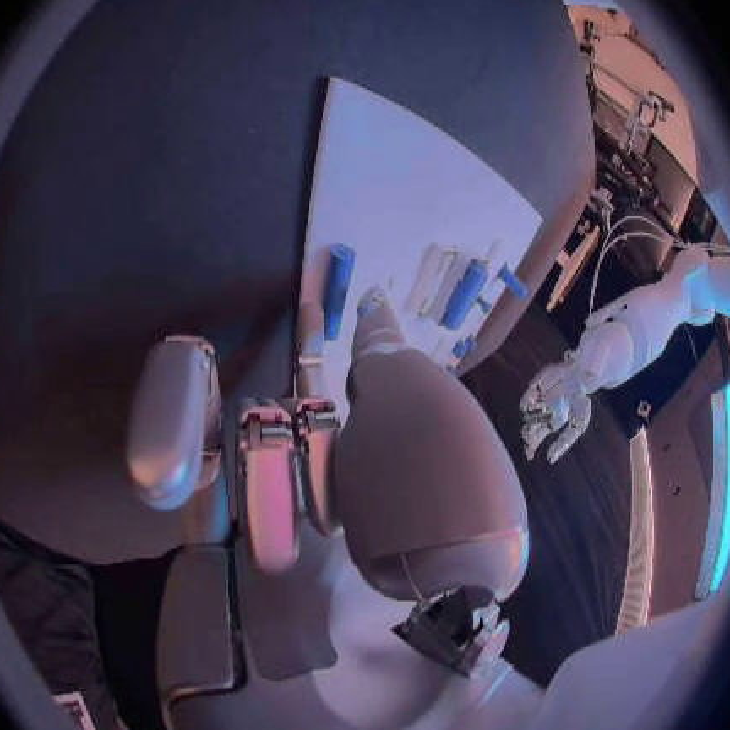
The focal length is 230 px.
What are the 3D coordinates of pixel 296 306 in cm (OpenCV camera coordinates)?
(-4.3, -3.0, 13.7)

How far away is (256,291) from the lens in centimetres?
11.3

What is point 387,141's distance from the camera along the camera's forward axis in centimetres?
10.0

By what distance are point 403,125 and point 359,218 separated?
0.050m

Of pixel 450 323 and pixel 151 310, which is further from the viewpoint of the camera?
pixel 450 323

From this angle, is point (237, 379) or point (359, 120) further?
point (237, 379)

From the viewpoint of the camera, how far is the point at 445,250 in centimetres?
17.4

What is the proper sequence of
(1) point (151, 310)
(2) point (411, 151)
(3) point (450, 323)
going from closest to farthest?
(1) point (151, 310) → (2) point (411, 151) → (3) point (450, 323)

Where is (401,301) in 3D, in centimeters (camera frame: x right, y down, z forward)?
(3.3, -4.6, 20.1)

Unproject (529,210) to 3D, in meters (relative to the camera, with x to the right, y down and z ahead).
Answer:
(0.230, -0.172, 0.242)

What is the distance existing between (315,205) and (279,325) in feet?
0.210

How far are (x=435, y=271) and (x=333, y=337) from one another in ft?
0.329

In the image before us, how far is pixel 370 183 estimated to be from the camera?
0.112 meters

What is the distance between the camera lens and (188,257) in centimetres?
7.9

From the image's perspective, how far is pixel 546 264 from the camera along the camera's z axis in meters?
0.496

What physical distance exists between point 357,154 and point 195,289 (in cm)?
9.7

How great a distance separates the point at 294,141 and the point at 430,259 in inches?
5.38

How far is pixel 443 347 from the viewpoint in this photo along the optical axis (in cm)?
33.7

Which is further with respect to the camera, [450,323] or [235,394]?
[450,323]

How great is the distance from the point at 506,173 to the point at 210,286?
0.257m

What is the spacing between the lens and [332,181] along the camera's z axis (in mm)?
99

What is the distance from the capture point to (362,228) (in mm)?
128

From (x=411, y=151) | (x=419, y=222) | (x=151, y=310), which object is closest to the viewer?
(x=151, y=310)
